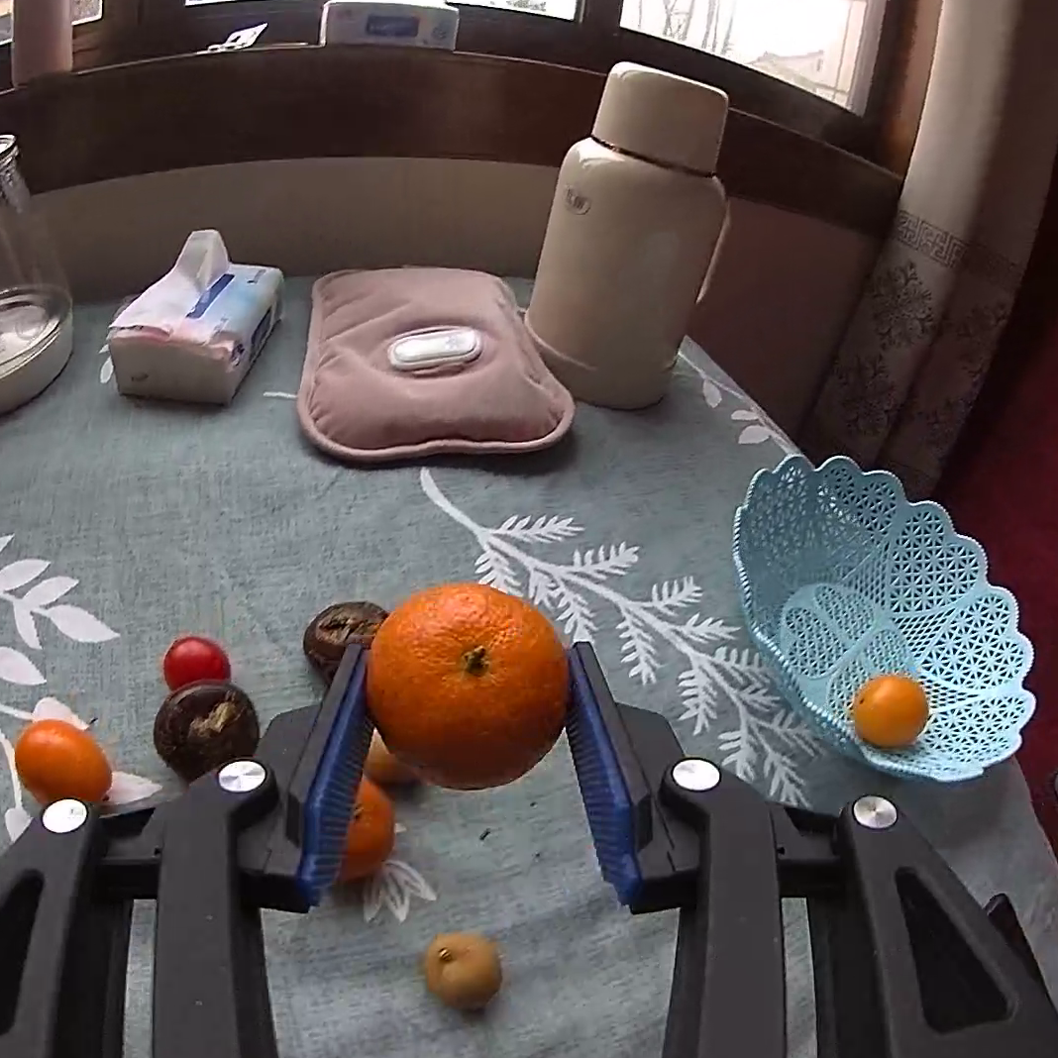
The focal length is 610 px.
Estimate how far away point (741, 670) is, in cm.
28.1
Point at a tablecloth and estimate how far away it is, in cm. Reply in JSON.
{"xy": [178, 495], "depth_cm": 31.0}
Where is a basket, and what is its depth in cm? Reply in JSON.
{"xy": [887, 584], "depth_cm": 32.4}
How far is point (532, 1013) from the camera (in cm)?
15.7
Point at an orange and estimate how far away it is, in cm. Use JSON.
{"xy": [468, 686], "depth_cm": 9.7}
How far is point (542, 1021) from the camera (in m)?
0.154
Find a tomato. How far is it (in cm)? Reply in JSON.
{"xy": [195, 661], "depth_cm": 22.4}
